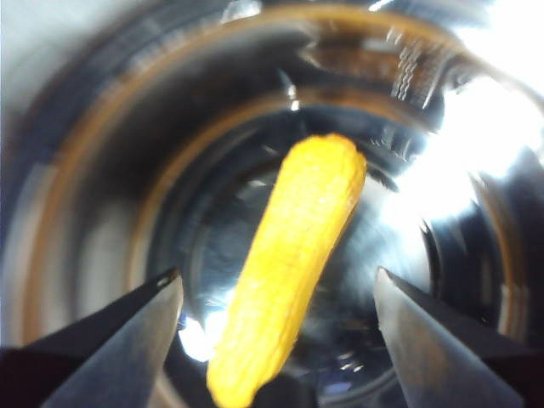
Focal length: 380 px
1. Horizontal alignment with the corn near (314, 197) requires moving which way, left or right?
right
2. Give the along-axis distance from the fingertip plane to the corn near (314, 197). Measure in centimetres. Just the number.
4.3
